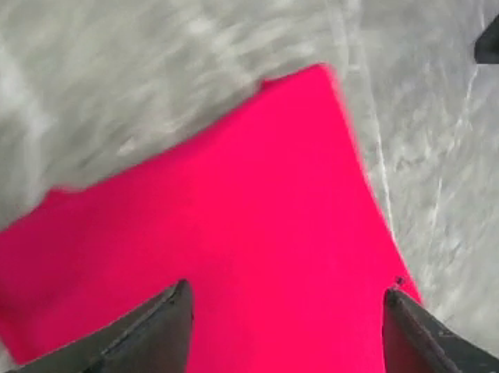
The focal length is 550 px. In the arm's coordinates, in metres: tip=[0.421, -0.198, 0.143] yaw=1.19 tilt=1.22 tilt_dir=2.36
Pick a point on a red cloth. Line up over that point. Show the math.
Red cloth: at (258, 210)
Where the gripper would land: (91, 305)
Error right in the image ≈ 0.088 m
Error up in the image ≈ 0.055 m
Image right, in the arm's axes = (cos(yaw), sin(yaw)) = (cos(1.19), sin(1.19)) = (0.372, 0.928)
Image up, in the arm's axes = (-sin(yaw), cos(yaw)) = (-0.928, 0.372)
Move = error right * image right + error up * image up = 0.088 * (0.372, 0.928) + 0.055 * (-0.928, 0.372) = (-0.018, 0.102) m
New position = tip + move = (0.421, -0.198) + (-0.018, 0.102) = (0.403, -0.096) m
Length of the move = sqrt((-0.018)^2 + 0.102^2) = 0.104 m
Lined up already (within 0.02 m)? 0.104 >= 0.02, so no
